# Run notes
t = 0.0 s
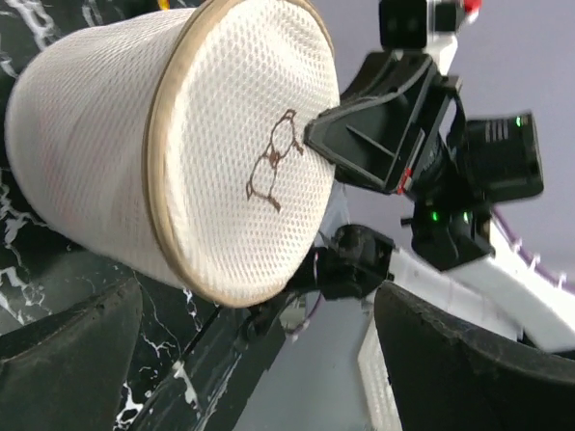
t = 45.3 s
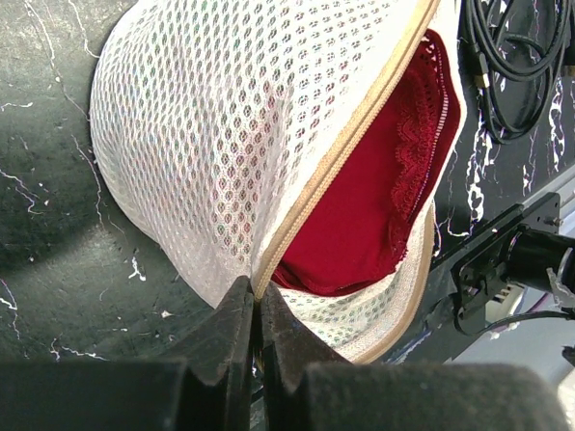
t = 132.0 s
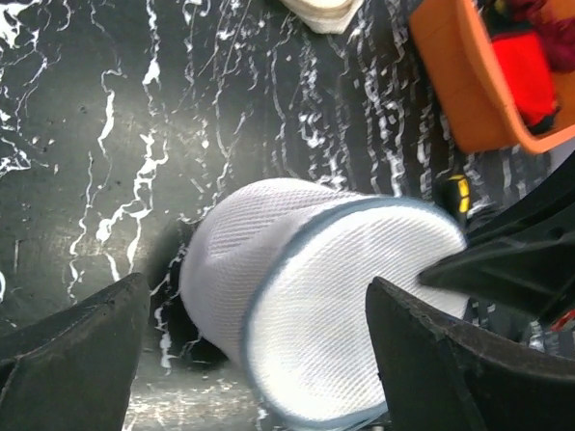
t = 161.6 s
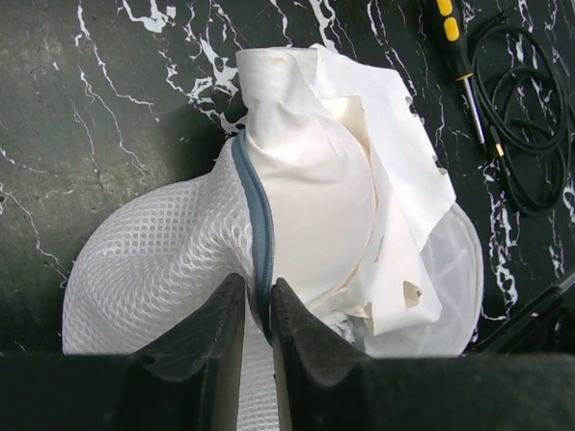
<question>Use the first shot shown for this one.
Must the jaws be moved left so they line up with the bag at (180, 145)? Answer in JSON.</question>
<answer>{"estimate": true}</answer>
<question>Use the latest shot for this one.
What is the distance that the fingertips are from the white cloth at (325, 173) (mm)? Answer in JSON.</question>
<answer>{"estimate_mm": 81}</answer>
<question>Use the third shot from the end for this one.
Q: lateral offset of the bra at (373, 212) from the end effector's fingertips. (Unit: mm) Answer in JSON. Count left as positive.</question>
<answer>{"left_mm": -56}</answer>
